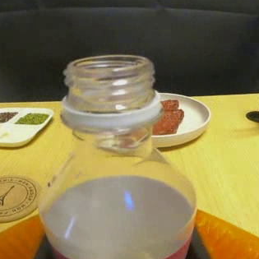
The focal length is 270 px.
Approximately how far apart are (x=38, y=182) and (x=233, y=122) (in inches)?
13.57

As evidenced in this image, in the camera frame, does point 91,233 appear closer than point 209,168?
Yes

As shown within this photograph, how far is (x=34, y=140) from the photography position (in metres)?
0.408

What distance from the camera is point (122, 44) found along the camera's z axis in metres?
0.655

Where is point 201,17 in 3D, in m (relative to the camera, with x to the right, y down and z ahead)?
(0.192, -0.331, 0.630)

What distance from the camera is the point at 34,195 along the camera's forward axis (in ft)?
0.914

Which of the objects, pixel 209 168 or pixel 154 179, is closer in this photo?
pixel 154 179

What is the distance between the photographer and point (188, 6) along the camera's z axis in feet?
2.022

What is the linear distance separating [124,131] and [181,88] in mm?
656

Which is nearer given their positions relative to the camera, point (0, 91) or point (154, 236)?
point (154, 236)

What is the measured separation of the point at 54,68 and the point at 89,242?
0.656m

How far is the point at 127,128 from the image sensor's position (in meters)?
0.085

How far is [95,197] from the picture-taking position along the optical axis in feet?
0.302

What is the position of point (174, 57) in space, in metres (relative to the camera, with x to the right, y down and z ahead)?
(0.120, -0.213, 0.676)

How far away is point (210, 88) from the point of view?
28.22 inches

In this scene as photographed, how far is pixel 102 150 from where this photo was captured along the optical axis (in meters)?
0.091

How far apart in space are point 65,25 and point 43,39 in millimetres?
74
